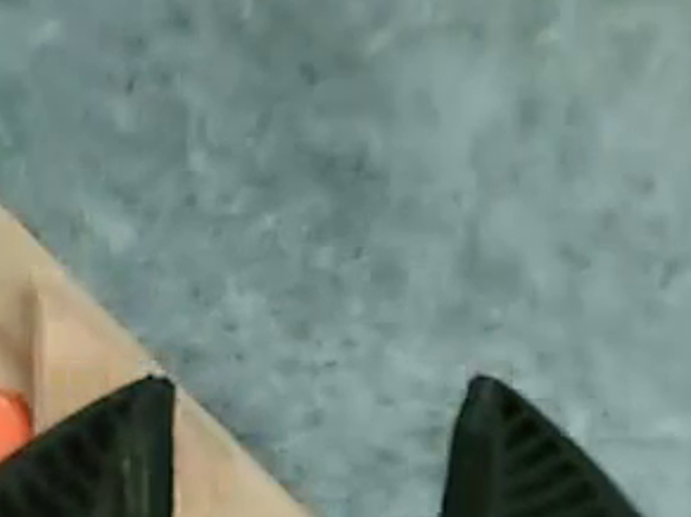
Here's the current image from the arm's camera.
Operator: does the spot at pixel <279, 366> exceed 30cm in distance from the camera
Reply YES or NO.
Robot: NO
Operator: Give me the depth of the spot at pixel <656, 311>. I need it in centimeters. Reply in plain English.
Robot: The camera is 15.5cm from the spot at pixel <656, 311>.
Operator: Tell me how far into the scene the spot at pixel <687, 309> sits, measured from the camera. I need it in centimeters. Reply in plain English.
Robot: Looks like 15.6cm.
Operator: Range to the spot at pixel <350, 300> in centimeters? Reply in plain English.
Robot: Roughly 14.8cm.
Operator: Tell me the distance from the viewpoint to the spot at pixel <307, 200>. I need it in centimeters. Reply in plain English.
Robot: The camera is 14.7cm from the spot at pixel <307, 200>.
